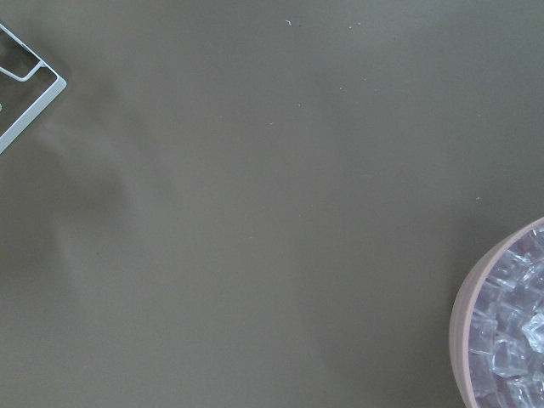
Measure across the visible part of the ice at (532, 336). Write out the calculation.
Physical size ≈ 2.2 cm
Endpoints: (532, 318), (532, 348)
Apparent size = 348 - 318 = 30 px
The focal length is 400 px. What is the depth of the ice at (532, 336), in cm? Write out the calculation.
Distance from the camera = focal length * physical size / apparent size = 400 * 2.2 / 30 = 29.3 cm
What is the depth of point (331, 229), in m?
0.357
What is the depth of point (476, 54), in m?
0.380
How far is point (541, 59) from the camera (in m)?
0.378
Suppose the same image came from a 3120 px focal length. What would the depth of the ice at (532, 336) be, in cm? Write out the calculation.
Distance from the camera = focal length * physical size / apparent size = 3120 * 2.2 / 30 = 228.8 cm
